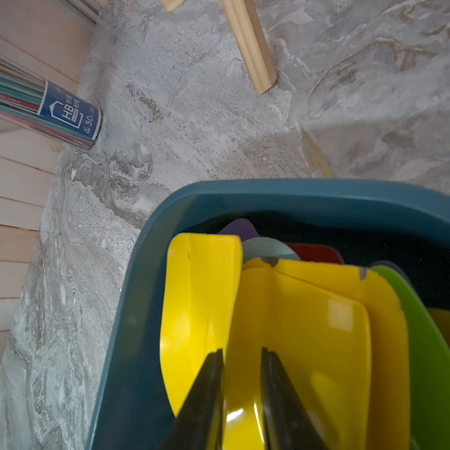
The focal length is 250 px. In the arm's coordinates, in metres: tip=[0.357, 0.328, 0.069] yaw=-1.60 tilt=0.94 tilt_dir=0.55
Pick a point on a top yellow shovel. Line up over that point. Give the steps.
Top yellow shovel: at (202, 257)
Going straight down, the gripper lands at: (245, 365)
Gap right in the picture ≈ -0.017 m
Gap up in the picture ≈ 0.039 m
Picture right, in the arm's axes = (cos(yaw), sin(yaw)) = (cos(-1.60), sin(-1.60)) = (-0.029, -1.000)
Picture up, in the arm's axes = (-sin(yaw), cos(yaw)) = (1.000, -0.029)
Move = gap right × picture right + gap up × picture up = -0.017 × (-0.029, -1.000) + 0.039 × (1.000, -0.029) = (0.039, 0.016) m
Goal = tip + move = (0.357, 0.328) + (0.039, 0.016) = (0.396, 0.344) m
Distance to move = √(0.039² + 0.016²) = 0.042 m
Lined up before the move (within 0.02 m)? 0.042 ≥ 0.02, so no
